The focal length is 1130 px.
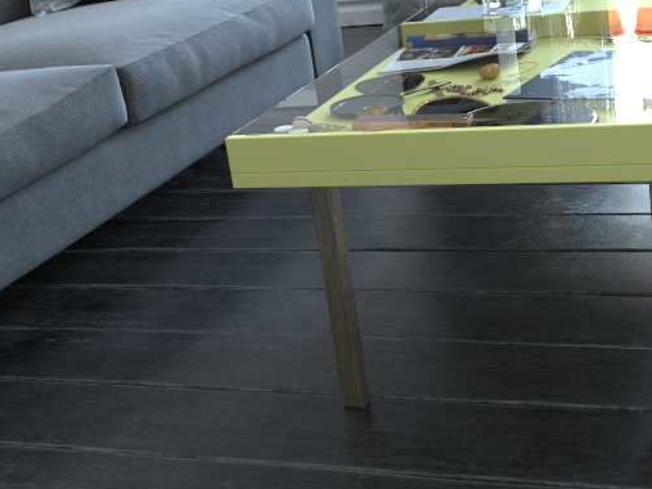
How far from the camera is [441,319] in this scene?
1.76 m

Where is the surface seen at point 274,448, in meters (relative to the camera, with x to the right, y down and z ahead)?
(-0.06, 0.26, 1.48)

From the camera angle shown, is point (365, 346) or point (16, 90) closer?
point (365, 346)

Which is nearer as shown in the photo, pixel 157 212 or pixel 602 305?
pixel 602 305

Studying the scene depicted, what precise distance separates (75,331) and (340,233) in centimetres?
66

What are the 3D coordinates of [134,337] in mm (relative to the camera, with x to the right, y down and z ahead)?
(-307, 148, 1871)

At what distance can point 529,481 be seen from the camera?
132 cm

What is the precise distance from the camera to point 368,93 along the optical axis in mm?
9053

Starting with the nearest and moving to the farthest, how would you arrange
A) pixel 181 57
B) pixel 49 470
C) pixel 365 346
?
pixel 49 470, pixel 365 346, pixel 181 57

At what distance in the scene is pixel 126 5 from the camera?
2.82 meters

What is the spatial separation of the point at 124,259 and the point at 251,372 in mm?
636

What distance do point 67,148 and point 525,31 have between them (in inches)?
253

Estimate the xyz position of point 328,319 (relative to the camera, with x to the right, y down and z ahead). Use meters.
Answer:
(0.00, 0.12, 1.83)

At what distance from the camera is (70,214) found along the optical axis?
2098mm

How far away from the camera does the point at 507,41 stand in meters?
8.20

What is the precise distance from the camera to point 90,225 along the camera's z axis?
216 centimetres

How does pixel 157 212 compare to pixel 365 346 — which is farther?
pixel 157 212

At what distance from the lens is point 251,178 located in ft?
4.58

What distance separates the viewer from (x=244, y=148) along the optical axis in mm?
1384

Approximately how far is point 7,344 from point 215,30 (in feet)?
3.04

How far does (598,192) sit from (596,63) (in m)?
6.19

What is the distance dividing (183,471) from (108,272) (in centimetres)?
79

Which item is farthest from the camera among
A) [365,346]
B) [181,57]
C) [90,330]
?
[181,57]
